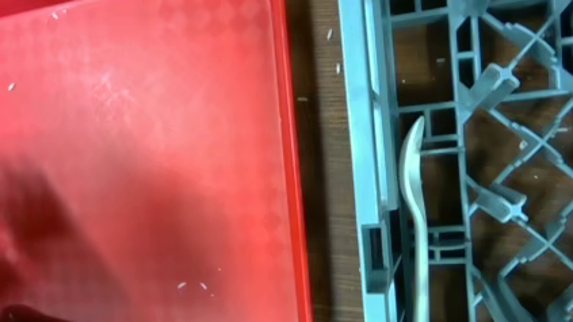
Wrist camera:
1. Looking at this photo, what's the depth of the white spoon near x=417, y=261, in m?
The depth is 0.234 metres.
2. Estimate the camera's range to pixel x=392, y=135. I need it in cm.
Pixel x=392, y=135 sits about 23.2 centimetres away.
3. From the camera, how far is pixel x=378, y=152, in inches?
Its depth is about 7.5 inches.
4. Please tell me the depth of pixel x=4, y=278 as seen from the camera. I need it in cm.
It's roughly 36.7 centimetres from the lens.
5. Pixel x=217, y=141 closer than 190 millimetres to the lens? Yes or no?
No
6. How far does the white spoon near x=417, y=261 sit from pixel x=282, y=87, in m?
I'd say 0.136 metres.
